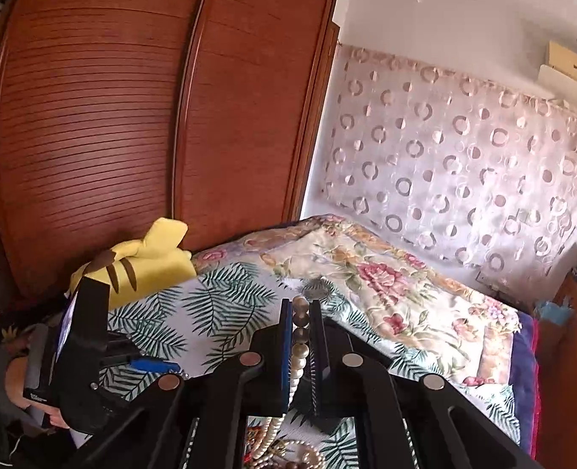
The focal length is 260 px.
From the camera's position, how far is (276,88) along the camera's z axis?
1068mm

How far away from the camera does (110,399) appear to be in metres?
0.155

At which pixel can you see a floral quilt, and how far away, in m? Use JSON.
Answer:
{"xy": [387, 280], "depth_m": 1.143}

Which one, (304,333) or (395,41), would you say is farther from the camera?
(395,41)

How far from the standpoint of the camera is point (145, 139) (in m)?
0.766

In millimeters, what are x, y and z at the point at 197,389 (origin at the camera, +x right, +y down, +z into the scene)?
(-30, 49, 69)

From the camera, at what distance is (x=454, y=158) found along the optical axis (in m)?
1.610

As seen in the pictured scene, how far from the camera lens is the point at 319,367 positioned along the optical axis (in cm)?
8.1

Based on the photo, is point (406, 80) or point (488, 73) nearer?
point (488, 73)

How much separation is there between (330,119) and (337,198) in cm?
73.2

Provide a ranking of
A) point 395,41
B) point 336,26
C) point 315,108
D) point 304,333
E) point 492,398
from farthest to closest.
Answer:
1. point 336,26
2. point 395,41
3. point 315,108
4. point 492,398
5. point 304,333

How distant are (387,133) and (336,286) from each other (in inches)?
58.38

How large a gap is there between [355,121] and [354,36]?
33.77 inches

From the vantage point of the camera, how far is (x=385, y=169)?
1.996 metres

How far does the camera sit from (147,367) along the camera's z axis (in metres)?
0.232

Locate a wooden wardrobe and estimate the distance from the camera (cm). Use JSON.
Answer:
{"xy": [132, 106], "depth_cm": 67.1}

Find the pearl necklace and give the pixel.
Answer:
(301, 340)

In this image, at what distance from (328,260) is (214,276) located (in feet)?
2.462

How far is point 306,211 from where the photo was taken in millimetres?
2588

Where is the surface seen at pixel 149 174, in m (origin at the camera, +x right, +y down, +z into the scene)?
(-0.503, -0.220, 0.834)
